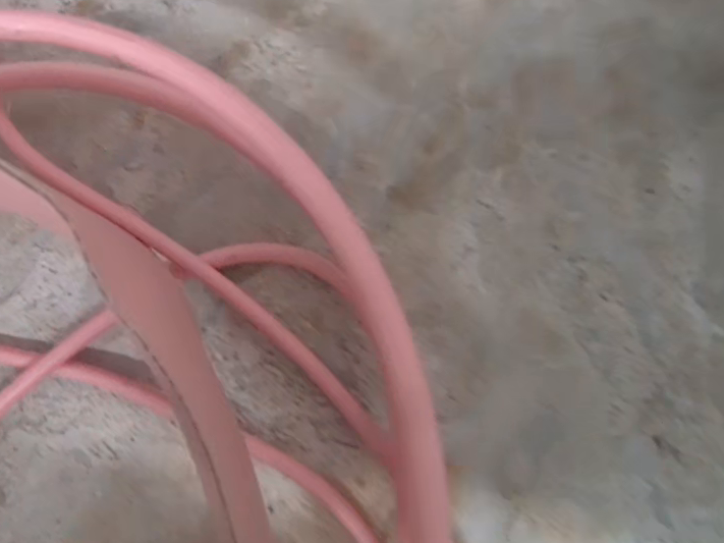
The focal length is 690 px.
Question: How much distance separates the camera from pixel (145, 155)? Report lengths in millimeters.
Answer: approximately 155 millimeters

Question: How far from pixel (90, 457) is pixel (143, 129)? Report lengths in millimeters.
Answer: approximately 73 millimeters

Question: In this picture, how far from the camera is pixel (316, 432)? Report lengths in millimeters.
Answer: approximately 155 millimeters

